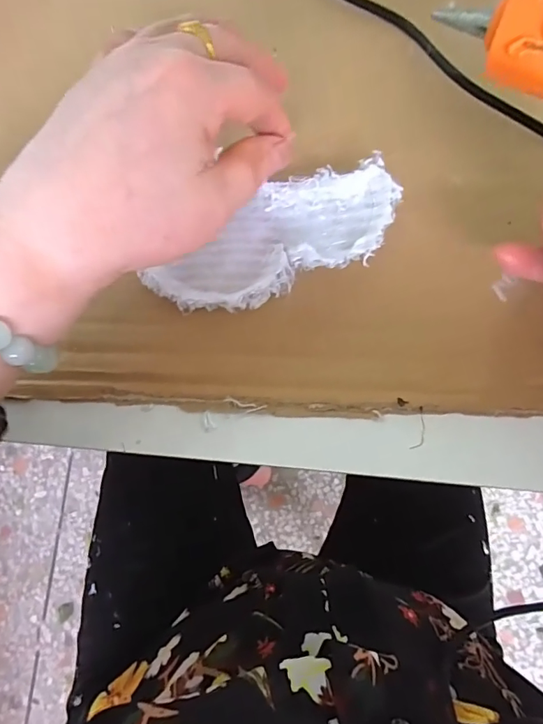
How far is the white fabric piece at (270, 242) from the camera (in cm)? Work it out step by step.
Endpoints: (148, 289), (401, 187)
Physical span ≈ 13.9 cm
Apparent span = √((401 - 148)² + (289 - 187)²) = 273 px
Focal length ≈ 470 px
Distance = focal length × physical span / apparent span = 470 × 13.9 / 273 = 23.9 cm
